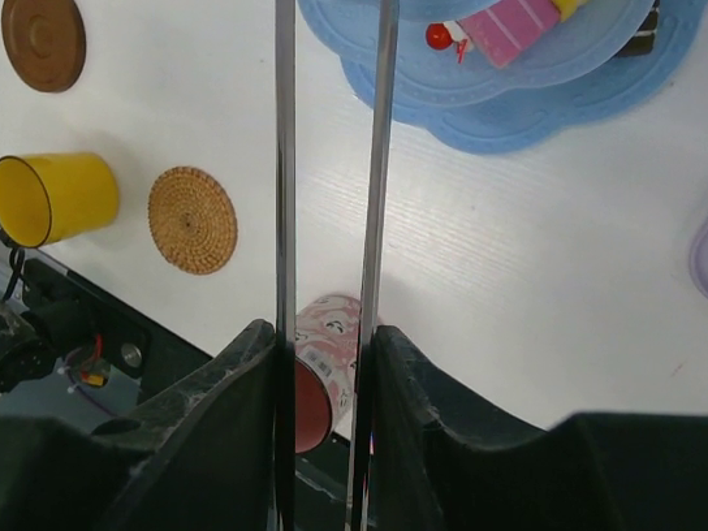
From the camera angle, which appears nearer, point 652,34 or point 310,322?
point 652,34

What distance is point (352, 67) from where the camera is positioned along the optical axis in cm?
37.5

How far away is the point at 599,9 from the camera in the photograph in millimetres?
229

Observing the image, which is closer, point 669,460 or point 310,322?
point 669,460

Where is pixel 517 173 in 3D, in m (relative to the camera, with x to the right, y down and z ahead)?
(0.117, -0.066, 0.370)

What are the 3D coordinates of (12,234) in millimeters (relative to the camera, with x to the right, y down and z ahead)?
(-333, -30, 481)

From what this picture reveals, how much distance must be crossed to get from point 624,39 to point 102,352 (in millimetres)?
596

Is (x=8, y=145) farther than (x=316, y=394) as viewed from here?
Yes

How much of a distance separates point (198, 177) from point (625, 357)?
15.28 inches

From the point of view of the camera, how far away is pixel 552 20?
0.23 m

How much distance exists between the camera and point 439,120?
0.37 metres

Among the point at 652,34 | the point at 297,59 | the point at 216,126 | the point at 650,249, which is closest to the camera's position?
the point at 652,34

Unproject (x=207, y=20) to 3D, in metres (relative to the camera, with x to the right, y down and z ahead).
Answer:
(-0.126, -0.210, 0.431)

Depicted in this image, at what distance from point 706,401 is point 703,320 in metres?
0.06

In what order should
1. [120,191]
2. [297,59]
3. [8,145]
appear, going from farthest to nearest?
1. [8,145]
2. [120,191]
3. [297,59]

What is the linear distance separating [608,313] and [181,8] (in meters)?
0.43

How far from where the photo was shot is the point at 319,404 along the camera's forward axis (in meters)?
0.35

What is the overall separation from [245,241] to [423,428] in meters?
0.43

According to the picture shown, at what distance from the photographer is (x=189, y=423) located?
0.232ft

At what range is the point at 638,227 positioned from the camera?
0.35 m

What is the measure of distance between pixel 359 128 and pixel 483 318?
0.18 metres

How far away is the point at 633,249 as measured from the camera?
13.97 inches

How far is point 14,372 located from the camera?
488 millimetres
